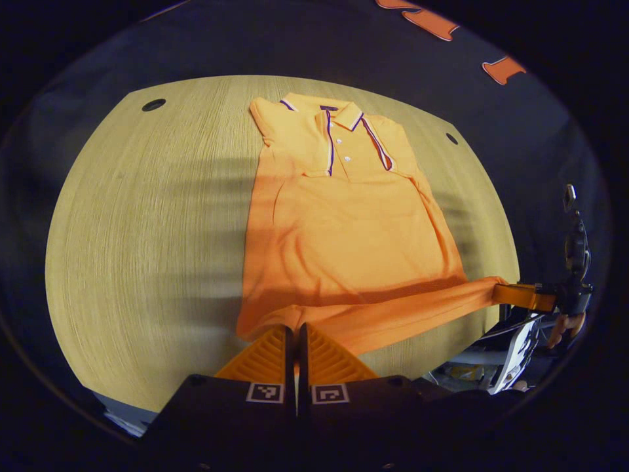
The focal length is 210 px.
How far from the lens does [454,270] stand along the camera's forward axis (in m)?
0.316

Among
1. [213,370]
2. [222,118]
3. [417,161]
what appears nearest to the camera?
[213,370]

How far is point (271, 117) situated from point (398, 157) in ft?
0.841

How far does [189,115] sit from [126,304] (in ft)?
1.212

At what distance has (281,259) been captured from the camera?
245 millimetres

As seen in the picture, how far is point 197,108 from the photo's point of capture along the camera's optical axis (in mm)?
282

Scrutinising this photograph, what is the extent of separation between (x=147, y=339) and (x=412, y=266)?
0.391 metres

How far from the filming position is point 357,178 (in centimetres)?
32.3

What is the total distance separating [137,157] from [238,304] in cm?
30.3

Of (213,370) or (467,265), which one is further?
(467,265)

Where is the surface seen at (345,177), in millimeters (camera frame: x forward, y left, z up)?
(317, -50, 105)

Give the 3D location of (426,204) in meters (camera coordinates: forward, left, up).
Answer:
(0.350, -0.210, 0.066)

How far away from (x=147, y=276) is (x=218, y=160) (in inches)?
8.19

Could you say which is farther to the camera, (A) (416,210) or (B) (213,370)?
(A) (416,210)

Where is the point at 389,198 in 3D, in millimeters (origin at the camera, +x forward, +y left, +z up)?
(329, -126, 70)

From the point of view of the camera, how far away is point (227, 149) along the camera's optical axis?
0.273 metres

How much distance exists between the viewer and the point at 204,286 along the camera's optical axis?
0.217m

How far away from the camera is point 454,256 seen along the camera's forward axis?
0.327 m

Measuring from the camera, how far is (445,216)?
37.0 centimetres

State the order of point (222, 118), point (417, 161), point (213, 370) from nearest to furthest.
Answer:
point (213, 370), point (222, 118), point (417, 161)

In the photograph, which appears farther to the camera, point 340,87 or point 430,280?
point 340,87

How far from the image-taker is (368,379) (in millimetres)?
76

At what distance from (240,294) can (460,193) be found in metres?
0.535
